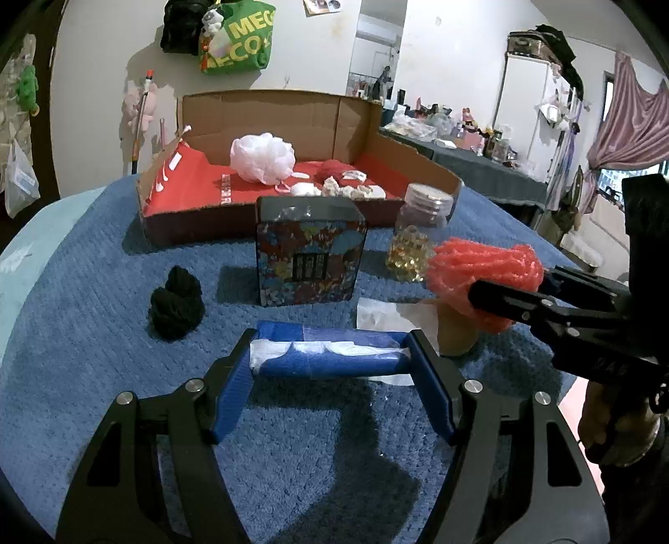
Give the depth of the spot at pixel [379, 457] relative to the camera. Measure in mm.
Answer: 100
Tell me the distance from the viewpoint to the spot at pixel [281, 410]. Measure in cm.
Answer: 11.6
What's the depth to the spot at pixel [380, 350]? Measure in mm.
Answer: 111
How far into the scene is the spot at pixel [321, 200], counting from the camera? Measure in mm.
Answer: 172
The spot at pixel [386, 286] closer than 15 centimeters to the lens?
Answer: No
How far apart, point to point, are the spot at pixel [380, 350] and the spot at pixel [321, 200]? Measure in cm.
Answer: 10.7
